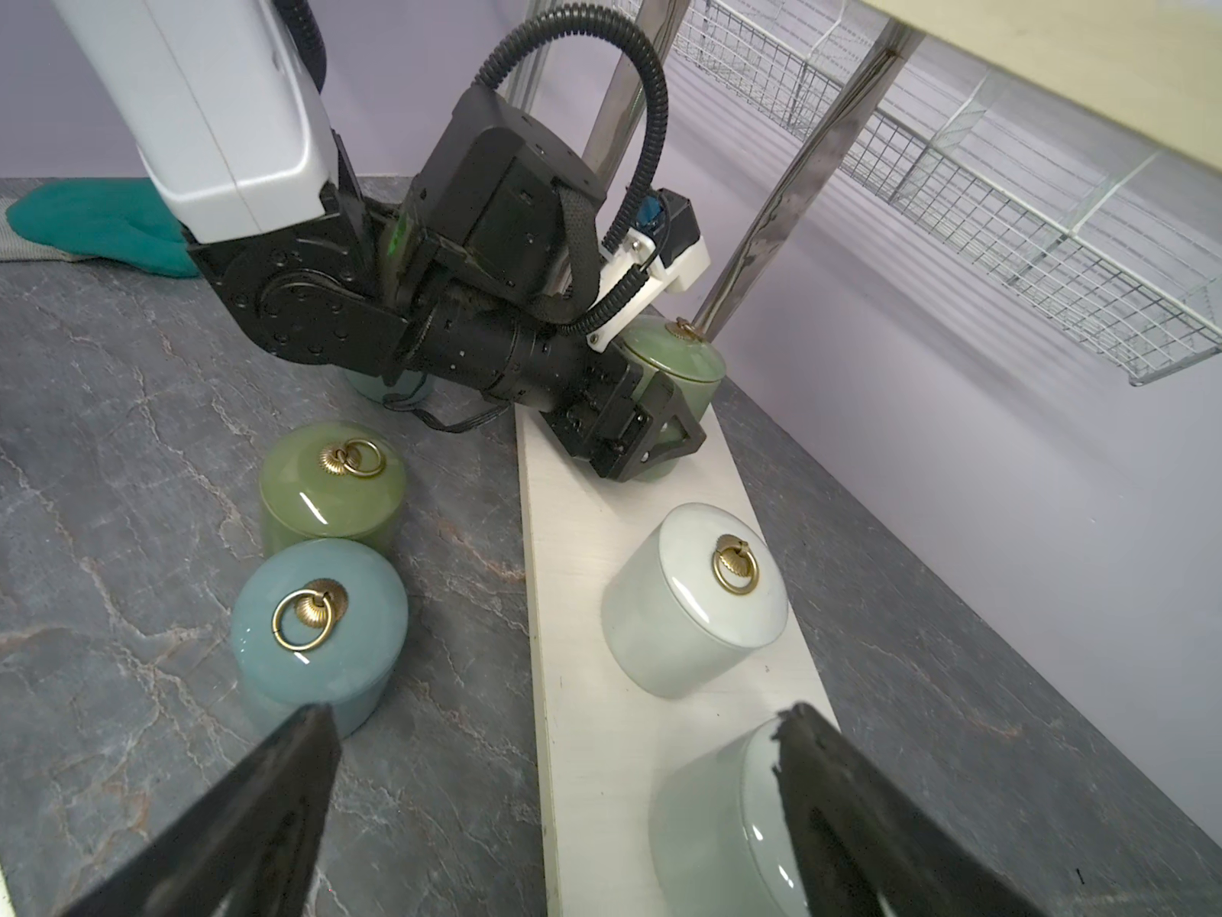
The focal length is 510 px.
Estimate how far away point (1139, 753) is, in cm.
51.0
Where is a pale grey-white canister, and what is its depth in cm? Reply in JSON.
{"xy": [696, 606], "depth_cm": 24.1}
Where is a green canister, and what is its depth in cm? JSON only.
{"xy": [334, 475], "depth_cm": 27.8}
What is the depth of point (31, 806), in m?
0.221
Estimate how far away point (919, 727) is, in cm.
44.3
